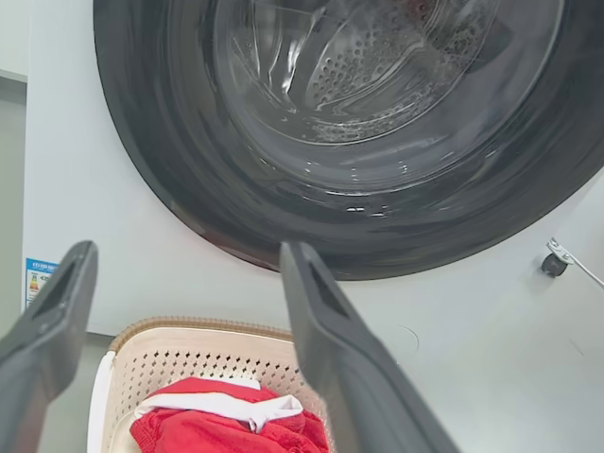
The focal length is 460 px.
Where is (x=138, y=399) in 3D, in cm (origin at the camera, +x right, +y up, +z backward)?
(-18.9, -20.6, -51.4)

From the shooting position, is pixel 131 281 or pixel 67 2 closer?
pixel 67 2

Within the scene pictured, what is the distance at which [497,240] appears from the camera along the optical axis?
55.9cm

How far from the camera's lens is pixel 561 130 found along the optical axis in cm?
50.4

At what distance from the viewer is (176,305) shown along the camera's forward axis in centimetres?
59.1

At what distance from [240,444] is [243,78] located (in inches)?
14.48

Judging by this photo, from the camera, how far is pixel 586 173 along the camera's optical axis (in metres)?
0.522

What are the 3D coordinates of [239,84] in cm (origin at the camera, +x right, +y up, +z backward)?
(-5.9, 13.7, -44.8)

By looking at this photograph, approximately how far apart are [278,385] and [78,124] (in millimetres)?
391

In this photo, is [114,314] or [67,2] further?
[114,314]

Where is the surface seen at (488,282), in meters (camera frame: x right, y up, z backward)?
(0.226, -0.070, -0.638)

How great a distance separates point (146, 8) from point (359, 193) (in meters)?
0.282

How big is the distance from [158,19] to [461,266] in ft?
1.463

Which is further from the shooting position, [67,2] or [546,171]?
[546,171]

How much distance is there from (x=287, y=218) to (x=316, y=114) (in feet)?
0.366

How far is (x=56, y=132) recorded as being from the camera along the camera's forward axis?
426mm

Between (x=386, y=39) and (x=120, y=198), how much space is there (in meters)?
0.313

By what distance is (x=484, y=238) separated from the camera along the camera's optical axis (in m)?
0.552

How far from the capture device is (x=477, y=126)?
1.701 ft

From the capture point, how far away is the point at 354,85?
0.502 metres

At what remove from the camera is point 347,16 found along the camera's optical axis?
1.509 feet
